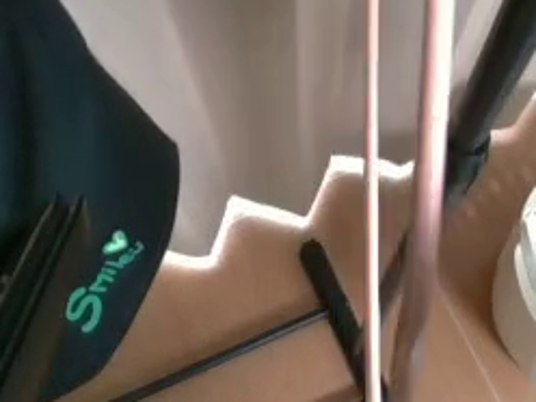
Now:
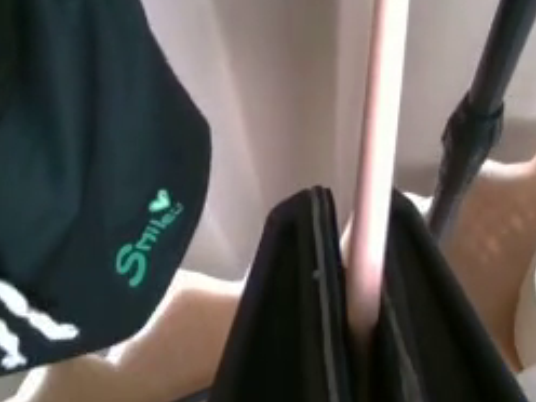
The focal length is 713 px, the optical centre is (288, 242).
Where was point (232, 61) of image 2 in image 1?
[189, 48]
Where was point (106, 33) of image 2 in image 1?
[33, 60]
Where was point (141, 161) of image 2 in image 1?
[87, 188]
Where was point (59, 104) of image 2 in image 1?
out of view
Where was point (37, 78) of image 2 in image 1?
out of view
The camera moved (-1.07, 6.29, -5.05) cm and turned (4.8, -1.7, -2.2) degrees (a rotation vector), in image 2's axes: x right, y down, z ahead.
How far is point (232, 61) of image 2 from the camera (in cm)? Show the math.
In image 1: (189, 48)
Lens distortion: small
With the camera's turn undone = (189, 48) rotated by (-4.8, 1.7, 2.2) degrees = (218, 108)
Parallax in y = 108 − 61 = 47 px
Pixels from centre = 108 − 242 = -134 px
Depth = (focal length × move down − pixels from centre × move ahead) / parallax = (713 × 6.29 − (-134) × (-5.05)) / 47 = (4484.77 − 676.7) / 47 = 3808.07 / 47 = 81.0 cm
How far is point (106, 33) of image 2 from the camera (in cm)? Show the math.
In image 1: (33, 60)
Lens distortion: small
With the camera's turn undone = (33, 60) rotated by (-4.8, 1.7, 2.2) degrees = (67, 115)
Parallax in y = 115 − 33 = 82 px
Pixels from centre = 115 − 242 = -127 px
Depth = (focal length × move down − pixels from centre × move ahead) / parallax = (713 × 6.29 − (-127) × (-5.05)) / 82 = (4484.77 − 641.35) / 82 = 3843.42 / 82 = 46.9 cm
